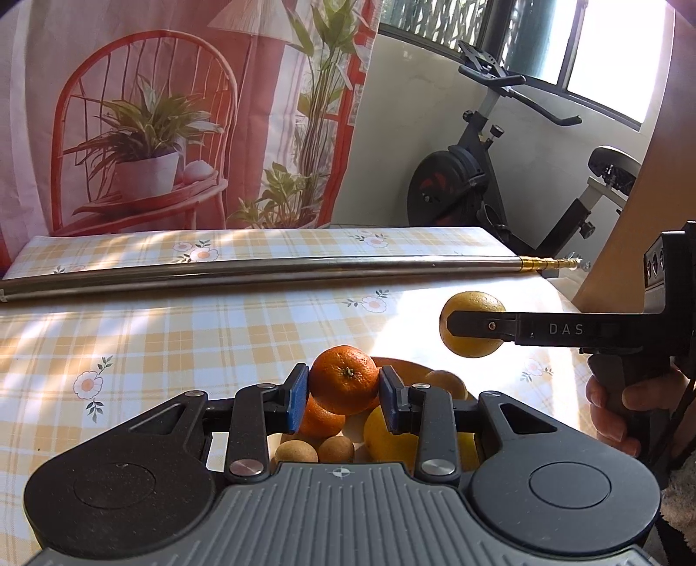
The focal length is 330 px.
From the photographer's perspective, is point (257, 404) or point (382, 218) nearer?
point (257, 404)

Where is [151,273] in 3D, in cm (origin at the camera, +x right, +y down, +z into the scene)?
(-20.4, -2.3, 30.7)

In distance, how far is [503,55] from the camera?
48.46 inches

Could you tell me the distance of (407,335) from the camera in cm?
35.2

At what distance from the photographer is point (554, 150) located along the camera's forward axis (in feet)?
3.362

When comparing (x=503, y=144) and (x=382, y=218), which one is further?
(x=382, y=218)

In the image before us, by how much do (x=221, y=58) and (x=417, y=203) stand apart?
3.657 feet

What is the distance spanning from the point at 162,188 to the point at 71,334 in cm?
41.1

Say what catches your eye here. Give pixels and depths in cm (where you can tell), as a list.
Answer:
- lemon [383,434]
- long metal pole [260,272]: 35.5 cm
- mandarin [344,379]: 13.2 cm
- wooden panel [630,217]
- exercise bike [451,187]: 123.1 cm

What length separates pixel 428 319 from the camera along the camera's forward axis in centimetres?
38.0

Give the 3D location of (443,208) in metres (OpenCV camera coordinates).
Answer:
(0.423, -0.359, 1.274)

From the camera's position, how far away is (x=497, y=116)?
1202mm

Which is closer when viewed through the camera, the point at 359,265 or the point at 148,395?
the point at 148,395

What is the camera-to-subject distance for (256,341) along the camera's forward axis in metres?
0.301

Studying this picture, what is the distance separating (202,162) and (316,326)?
0.499m

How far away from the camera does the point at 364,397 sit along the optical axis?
133 millimetres

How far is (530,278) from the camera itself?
1.754ft

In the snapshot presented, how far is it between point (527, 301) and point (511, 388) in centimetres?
21.2
